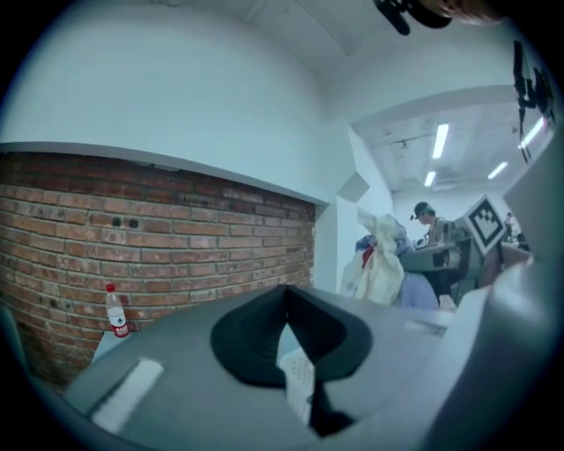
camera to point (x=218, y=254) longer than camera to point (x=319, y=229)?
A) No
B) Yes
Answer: A) No
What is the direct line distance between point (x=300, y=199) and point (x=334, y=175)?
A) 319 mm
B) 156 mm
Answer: A) 319 mm
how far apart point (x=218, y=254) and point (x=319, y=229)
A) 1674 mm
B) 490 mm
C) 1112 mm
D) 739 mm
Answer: D) 739 mm
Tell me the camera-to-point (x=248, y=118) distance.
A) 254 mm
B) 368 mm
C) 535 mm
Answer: C) 535 mm
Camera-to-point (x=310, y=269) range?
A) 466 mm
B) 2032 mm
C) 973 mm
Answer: C) 973 mm
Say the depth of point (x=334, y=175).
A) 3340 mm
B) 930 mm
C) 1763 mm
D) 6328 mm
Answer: B) 930 mm
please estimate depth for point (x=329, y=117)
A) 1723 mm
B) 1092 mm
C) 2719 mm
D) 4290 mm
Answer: B) 1092 mm
